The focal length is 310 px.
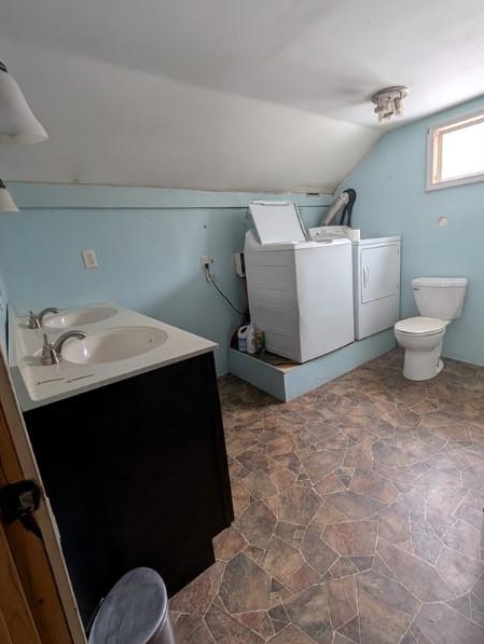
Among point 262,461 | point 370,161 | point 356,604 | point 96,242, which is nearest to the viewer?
point 356,604

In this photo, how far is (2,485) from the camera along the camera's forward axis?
450 millimetres

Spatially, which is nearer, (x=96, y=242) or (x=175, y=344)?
(x=175, y=344)

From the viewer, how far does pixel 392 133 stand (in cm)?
263

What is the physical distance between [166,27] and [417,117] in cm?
212

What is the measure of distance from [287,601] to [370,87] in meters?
2.63

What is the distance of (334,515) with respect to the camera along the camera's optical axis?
1.39 m

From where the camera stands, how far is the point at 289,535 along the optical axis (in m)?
1.34

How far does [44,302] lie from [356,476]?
6.92ft

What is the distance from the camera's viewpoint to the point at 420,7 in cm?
120

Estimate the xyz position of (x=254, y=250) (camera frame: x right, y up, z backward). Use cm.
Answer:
(12, 59, -250)

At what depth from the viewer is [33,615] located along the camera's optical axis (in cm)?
51

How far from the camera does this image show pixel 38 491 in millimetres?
485

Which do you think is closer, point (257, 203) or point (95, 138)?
point (95, 138)

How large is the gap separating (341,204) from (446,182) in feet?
3.23

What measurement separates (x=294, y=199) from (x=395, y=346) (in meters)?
1.79

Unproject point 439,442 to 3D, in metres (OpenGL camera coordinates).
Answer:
(1.13, -0.68, -1.71)

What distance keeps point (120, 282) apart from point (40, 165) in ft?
2.71

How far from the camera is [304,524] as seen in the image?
1374mm

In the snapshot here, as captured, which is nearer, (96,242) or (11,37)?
(11,37)

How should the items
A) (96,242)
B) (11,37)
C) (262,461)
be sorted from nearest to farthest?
(11,37), (262,461), (96,242)

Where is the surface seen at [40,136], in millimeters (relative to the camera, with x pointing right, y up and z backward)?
(-521, 490, -840)

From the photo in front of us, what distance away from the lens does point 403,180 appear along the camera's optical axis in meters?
2.64
